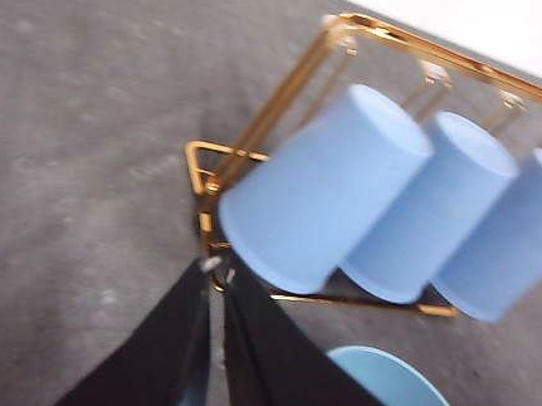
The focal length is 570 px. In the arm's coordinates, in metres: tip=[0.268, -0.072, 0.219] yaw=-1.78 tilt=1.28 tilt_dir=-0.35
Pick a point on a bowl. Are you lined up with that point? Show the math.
Bowl: pixel (396, 394)
Where the gripper would land, going straight down: below the image
Offset right in the image ~ 0.185 m
Offset up in the image ~ 0.085 m
Image right, in the arm's axes = (cos(yaw), sin(yaw)) = (cos(-1.78), sin(-1.78)) = (-0.208, -0.978)
Image up, in the arm's axes = (-sin(yaw), cos(yaw)) = (0.978, -0.208)
Move = offset right * image right + offset up * image up = 0.185 * (-0.208, -0.978) + 0.085 * (0.978, -0.208) = (0.045, -0.199) m
Target = tip + move = (0.268, -0.072) + (0.045, -0.199) = (0.313, -0.271) m
Distance to move = sqrt(0.045**2 + (-0.199)**2) = 0.204 m
Lined up (within 0.02 m)? 0.204 >= 0.02, so no
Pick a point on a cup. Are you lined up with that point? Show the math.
Cup: pixel (323, 191)
Where the gripper would land, going straight down: below the image
Offset right in the image ~ 0.101 m
Offset up in the image ~ 0.145 m
Image right, in the arm's axes = (cos(yaw), sin(yaw)) = (cos(-1.78), sin(-1.78)) = (-0.208, -0.978)
Image up, in the arm's axes = (-sin(yaw), cos(yaw)) = (0.978, -0.208)
Move = offset right * image right + offset up * image up = 0.101 * (-0.208, -0.978) + 0.145 * (0.978, -0.208) = (0.121, -0.129) m
Target = tip + move = (0.268, -0.072) + (0.121, -0.129) = (0.389, -0.201) m
Distance to move = sqrt(0.121**2 + (-0.129)**2) = 0.177 m
Lined up (within 0.02 m)? 0.177 >= 0.02, so no
